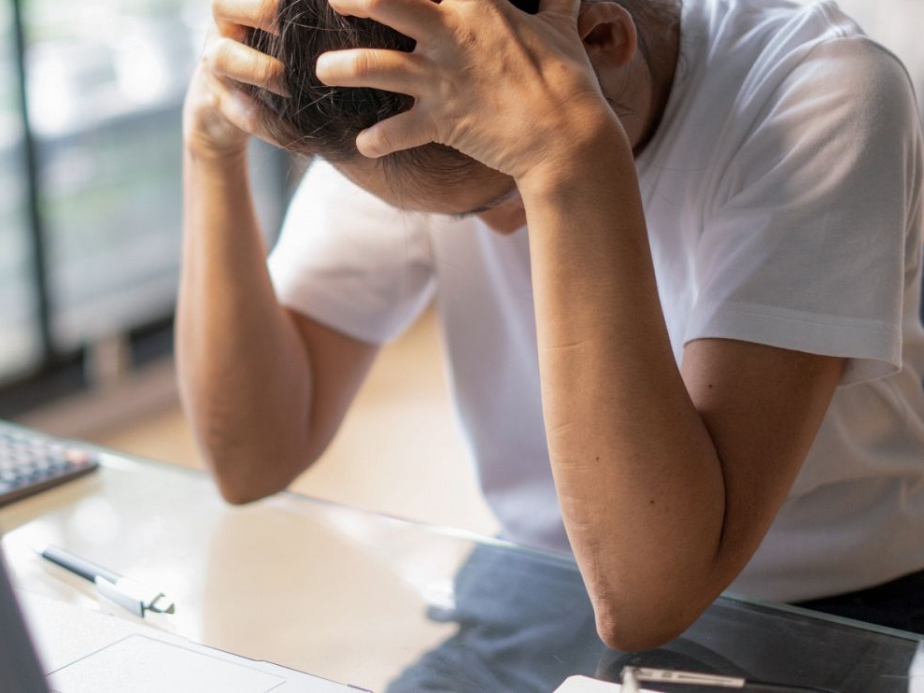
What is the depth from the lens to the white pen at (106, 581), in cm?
88.2
